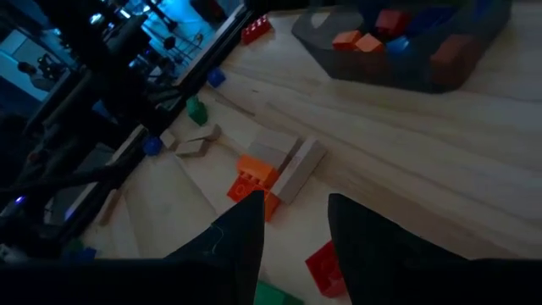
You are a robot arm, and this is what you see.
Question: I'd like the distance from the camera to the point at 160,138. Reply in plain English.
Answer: Roughly 60.0 centimetres.

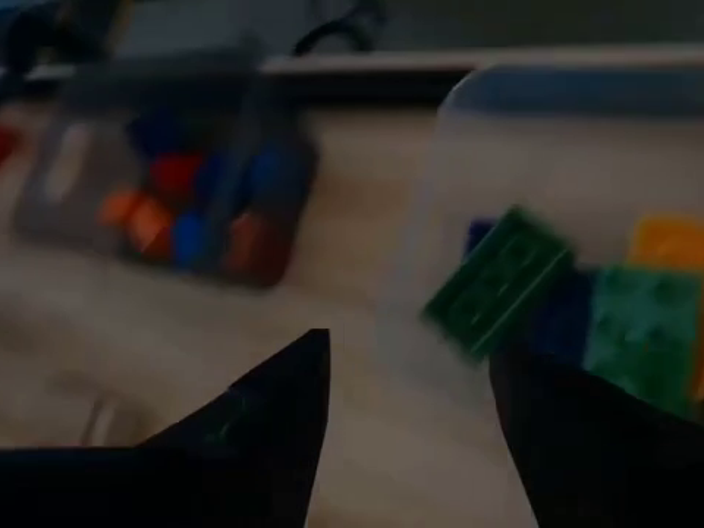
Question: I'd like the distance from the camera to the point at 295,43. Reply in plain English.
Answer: Roughly 158.8 centimetres.

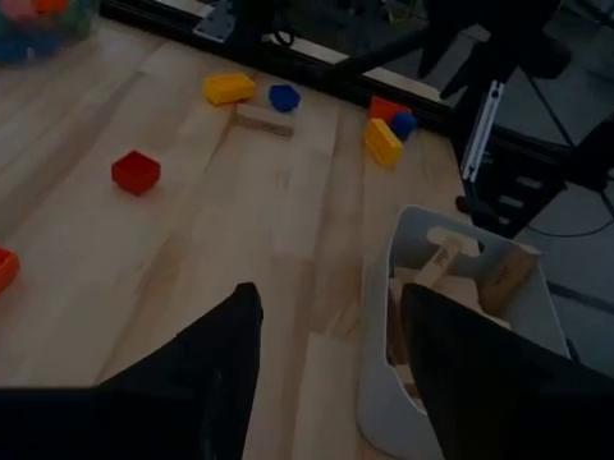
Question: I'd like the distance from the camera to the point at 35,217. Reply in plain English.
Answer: Roughly 33.9 centimetres.

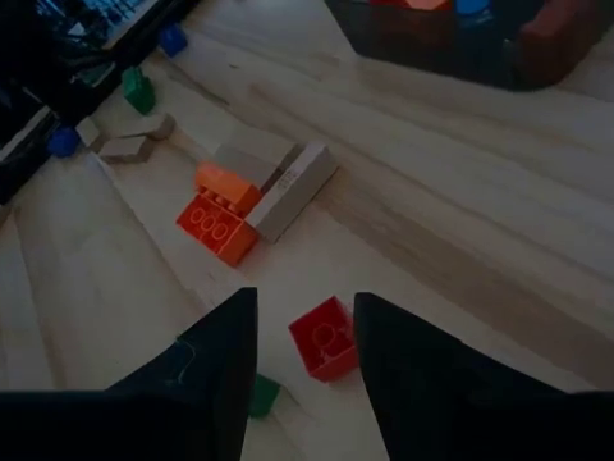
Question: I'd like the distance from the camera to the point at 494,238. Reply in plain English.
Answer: Roughly 23.4 centimetres.

